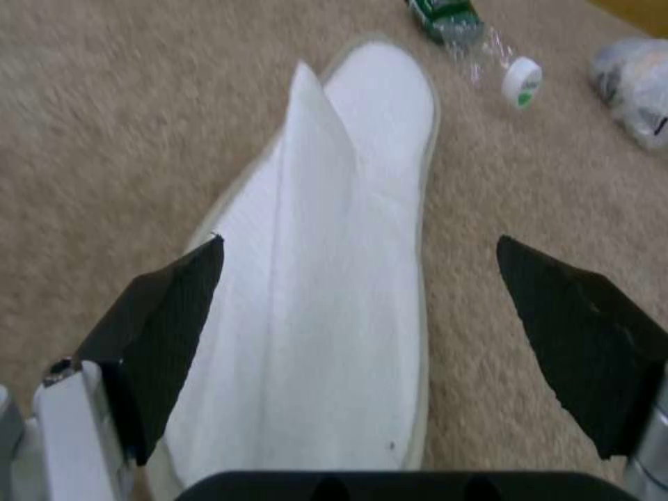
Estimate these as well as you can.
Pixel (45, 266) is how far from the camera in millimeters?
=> 123 millimetres
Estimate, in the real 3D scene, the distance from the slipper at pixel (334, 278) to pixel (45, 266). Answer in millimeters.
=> 109 millimetres
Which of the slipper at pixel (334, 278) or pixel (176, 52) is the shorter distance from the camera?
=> the slipper at pixel (334, 278)
